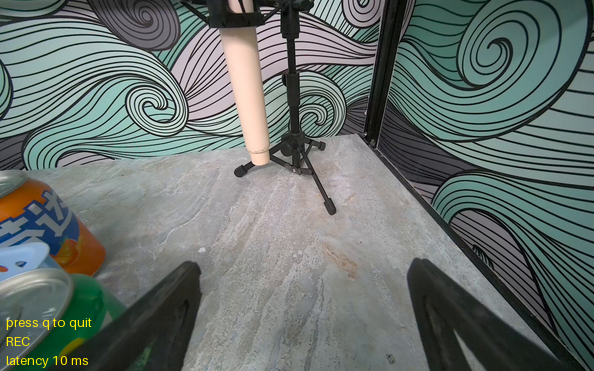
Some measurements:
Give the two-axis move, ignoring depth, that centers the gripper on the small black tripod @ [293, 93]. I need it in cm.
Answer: left 1.3 cm; up 6.2 cm
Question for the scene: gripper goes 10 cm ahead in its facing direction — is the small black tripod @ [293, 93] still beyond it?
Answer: yes
